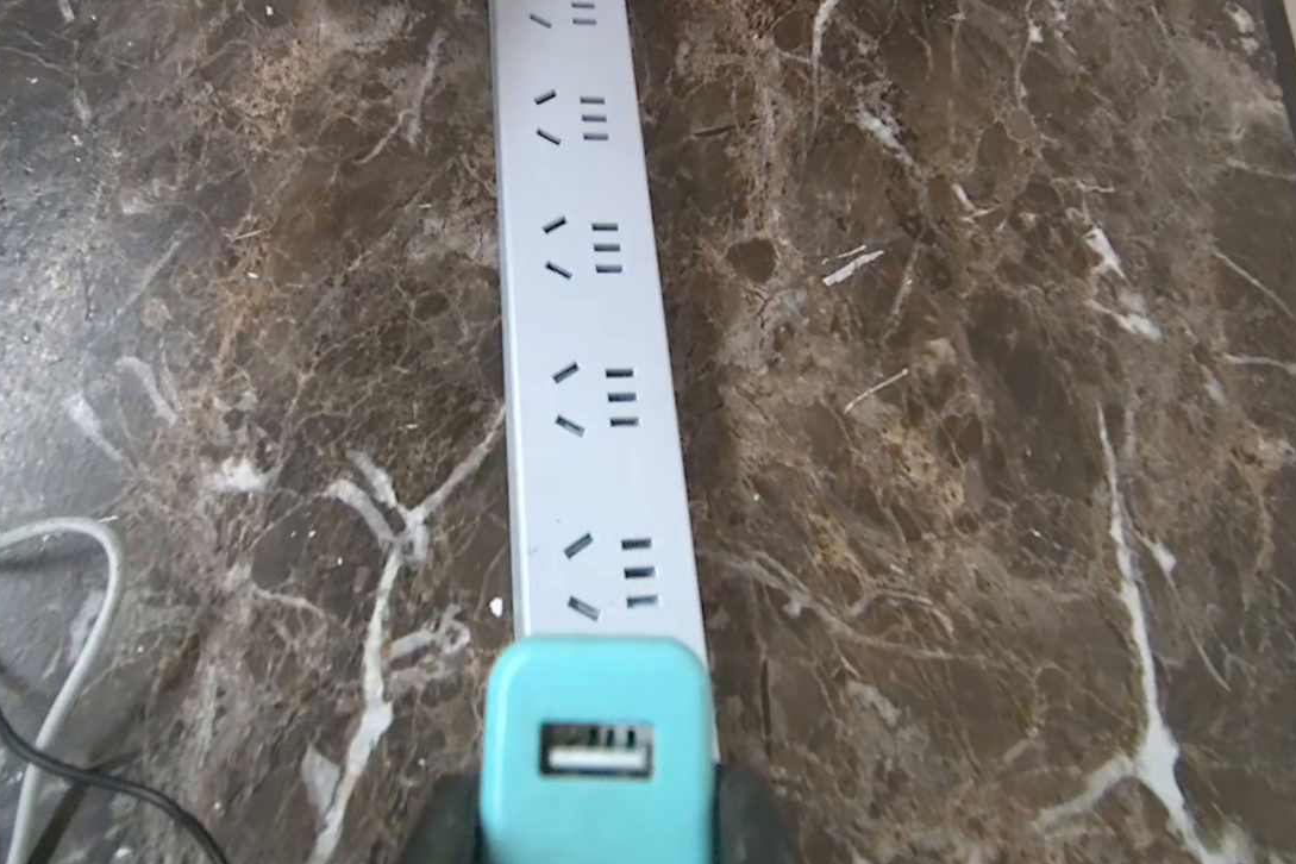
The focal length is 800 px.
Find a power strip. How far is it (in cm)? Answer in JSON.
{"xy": [601, 523], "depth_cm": 19.5}
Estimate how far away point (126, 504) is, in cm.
20.9
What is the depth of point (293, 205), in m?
0.249
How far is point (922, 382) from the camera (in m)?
0.260
